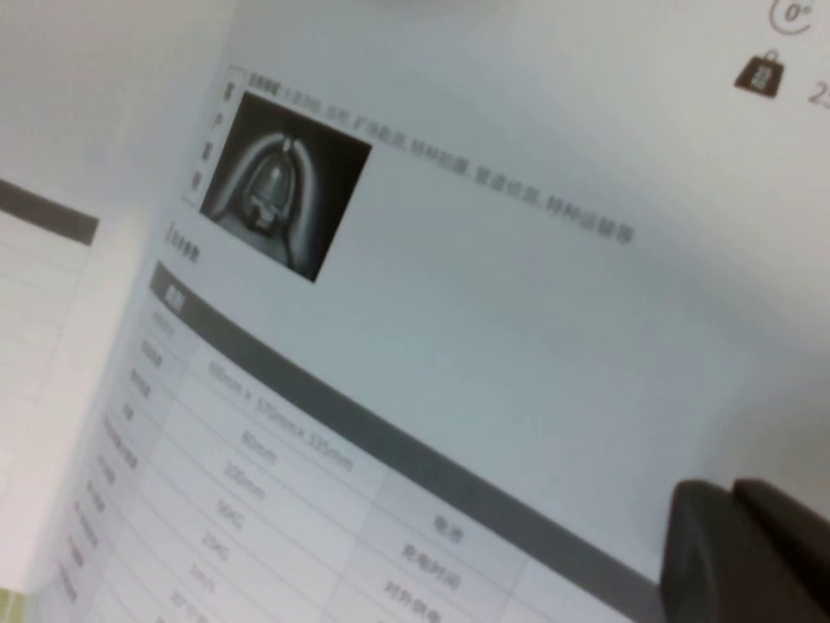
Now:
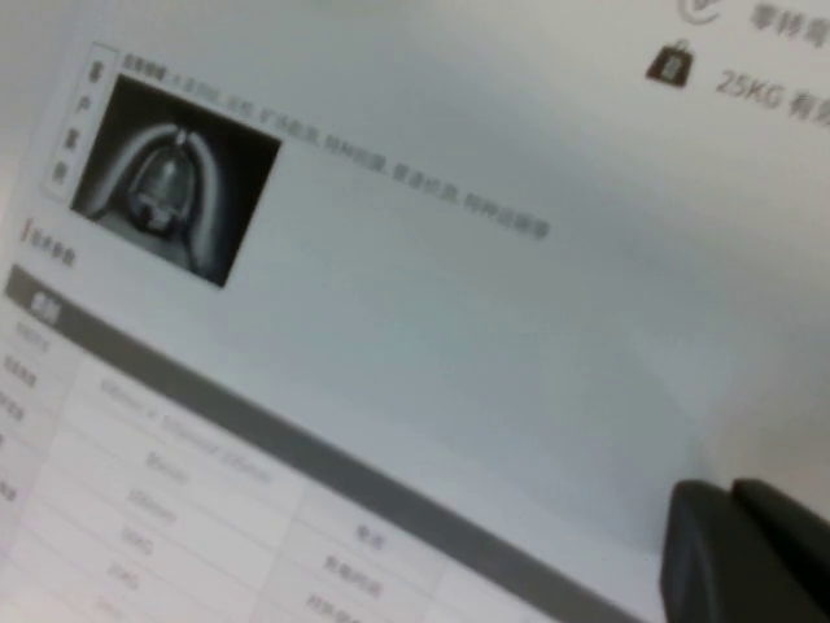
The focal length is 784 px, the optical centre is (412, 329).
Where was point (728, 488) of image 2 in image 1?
on the gripper
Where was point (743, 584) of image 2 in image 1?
on the gripper
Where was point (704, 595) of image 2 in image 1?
on the gripper
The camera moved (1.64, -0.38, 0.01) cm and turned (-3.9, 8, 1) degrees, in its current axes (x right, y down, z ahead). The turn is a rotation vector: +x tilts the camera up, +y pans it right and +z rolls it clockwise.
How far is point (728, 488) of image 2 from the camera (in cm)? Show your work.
In image 1: it moves with the camera, so can't triangulate
Depth by eye ≈ 11.6 cm
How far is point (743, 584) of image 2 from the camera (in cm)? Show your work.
In image 1: it moves with the camera, so can't triangulate
Depth by eye ≈ 8.8 cm
